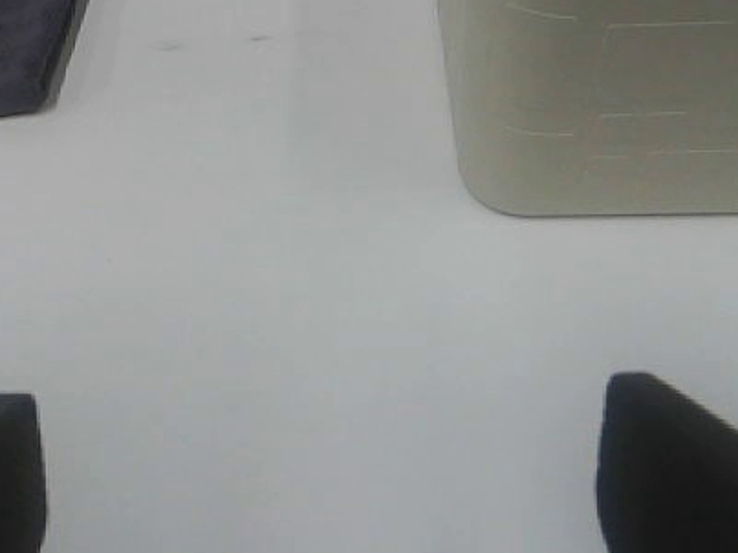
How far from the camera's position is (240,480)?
1.200 ft

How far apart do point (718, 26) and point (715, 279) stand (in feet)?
0.414

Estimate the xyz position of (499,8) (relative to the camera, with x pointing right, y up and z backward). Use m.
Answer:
(0.050, 0.102, -0.348)

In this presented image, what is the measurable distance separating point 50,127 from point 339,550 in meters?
0.270

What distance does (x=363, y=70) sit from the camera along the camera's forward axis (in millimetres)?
503

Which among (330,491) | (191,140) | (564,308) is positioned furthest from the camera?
(191,140)

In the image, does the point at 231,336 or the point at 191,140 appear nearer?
the point at 231,336

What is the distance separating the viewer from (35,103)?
476 millimetres

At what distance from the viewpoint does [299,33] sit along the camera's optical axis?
20.52 inches

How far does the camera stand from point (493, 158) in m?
0.414

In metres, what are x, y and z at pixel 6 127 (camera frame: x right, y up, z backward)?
(-0.193, 0.079, -0.474)

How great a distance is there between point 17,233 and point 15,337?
2.35 inches

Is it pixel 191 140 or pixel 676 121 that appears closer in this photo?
pixel 676 121

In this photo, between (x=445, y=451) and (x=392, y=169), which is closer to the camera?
(x=445, y=451)

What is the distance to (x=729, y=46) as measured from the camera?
1.149 feet

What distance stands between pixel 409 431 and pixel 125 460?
115mm

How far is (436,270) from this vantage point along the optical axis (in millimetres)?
426

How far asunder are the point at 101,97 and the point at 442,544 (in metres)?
0.296

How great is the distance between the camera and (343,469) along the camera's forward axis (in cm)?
36.9

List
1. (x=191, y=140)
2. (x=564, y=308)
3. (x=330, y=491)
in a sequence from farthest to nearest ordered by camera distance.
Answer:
(x=191, y=140), (x=564, y=308), (x=330, y=491)

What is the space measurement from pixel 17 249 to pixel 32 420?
1.101ft

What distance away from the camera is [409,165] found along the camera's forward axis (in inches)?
18.23

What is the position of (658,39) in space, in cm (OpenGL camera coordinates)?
(10.8, 8.9, -34.7)
